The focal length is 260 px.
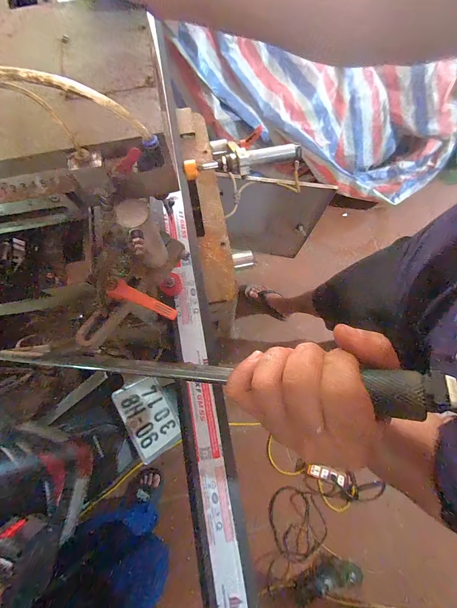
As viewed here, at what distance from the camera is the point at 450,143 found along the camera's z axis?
1369 mm

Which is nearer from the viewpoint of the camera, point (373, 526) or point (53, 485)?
point (53, 485)

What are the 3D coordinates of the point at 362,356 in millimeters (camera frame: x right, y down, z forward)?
(90, 35, 183)

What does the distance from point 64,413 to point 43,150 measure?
0.579 m

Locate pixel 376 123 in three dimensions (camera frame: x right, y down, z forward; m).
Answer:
(0.672, -0.829, 1.197)

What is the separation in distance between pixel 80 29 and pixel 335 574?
5.709 feet

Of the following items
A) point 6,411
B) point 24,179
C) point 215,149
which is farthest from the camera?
point 215,149

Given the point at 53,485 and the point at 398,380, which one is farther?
the point at 53,485

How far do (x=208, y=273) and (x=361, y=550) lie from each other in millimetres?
1469

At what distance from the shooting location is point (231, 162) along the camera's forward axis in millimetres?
588

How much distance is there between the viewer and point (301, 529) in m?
1.253

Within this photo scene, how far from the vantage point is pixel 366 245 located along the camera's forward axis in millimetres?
1555

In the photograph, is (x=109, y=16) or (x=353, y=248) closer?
(x=109, y=16)

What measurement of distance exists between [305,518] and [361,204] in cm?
168.4

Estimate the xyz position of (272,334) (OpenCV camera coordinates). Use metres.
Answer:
(0.232, 0.155, 1.402)

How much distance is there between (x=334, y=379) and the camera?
6.41 inches

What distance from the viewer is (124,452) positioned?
2.108 feet

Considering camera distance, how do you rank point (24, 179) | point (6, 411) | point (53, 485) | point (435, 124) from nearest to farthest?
point (24, 179)
point (53, 485)
point (6, 411)
point (435, 124)

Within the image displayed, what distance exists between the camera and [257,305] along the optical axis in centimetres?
139.6

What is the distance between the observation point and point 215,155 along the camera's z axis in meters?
0.690

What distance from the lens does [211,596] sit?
418 mm

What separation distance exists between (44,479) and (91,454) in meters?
0.109

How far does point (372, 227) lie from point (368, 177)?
33.2cm
